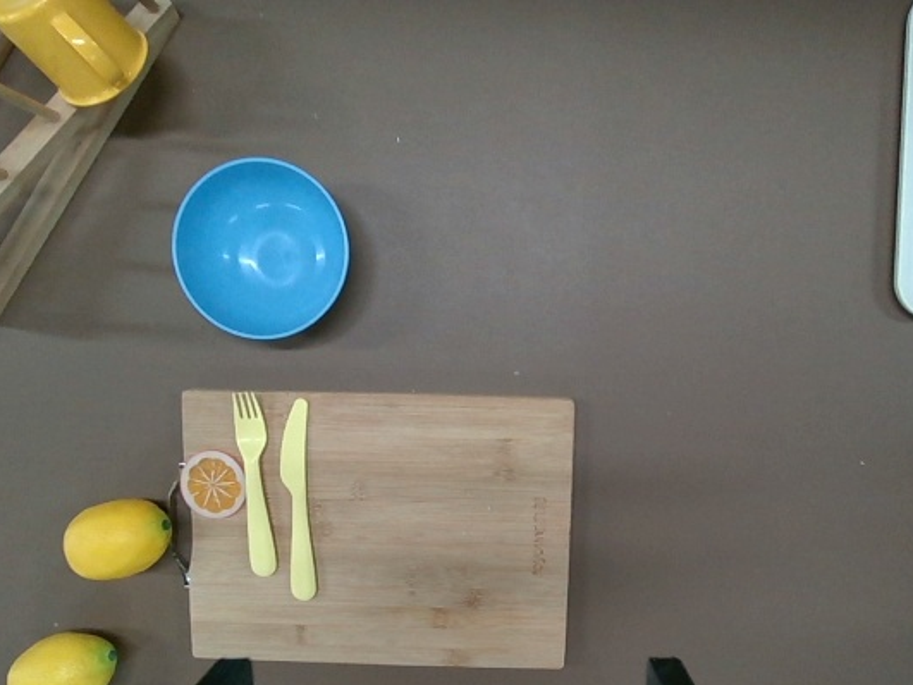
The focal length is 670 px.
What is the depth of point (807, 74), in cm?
53.4
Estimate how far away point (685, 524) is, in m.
0.578
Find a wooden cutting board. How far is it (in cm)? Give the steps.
Pixel: (441, 494)
Edge pixels: (193, 522), (568, 534)
Apparent size = sqrt((568 - 193)^2 + (534 - 522)^2) = 375 px
Actual size: about 32.1 cm
Distance from the camera = focal length * actual size / apparent size = 670 * 32.1 / 375 = 57.4 cm
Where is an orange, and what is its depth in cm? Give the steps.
Pixel: (210, 481)
Edge pixels: (212, 451), (212, 517)
Apparent size = 517 - 451 = 66 px
Actual size: about 5.6 cm
Distance from the camera = focal length * actual size / apparent size = 670 * 5.6 / 66 = 56.8 cm
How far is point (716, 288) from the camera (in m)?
0.554
